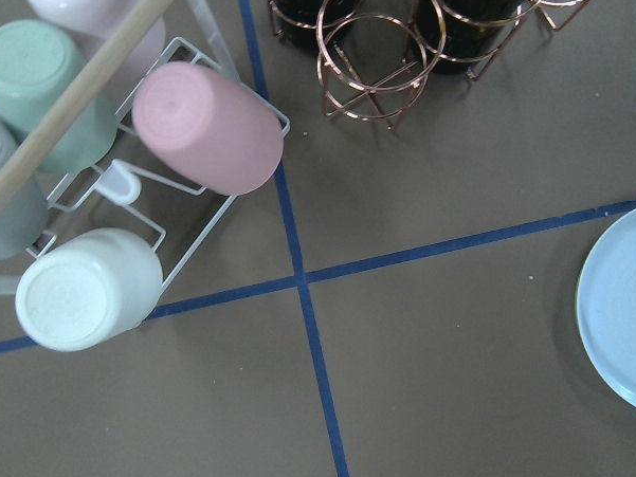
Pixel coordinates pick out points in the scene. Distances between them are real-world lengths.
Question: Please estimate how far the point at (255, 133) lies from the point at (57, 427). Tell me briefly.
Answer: Around 12.4 inches.

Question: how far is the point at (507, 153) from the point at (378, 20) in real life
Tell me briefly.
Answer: Just about 6.6 inches.

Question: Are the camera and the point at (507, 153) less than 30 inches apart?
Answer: yes

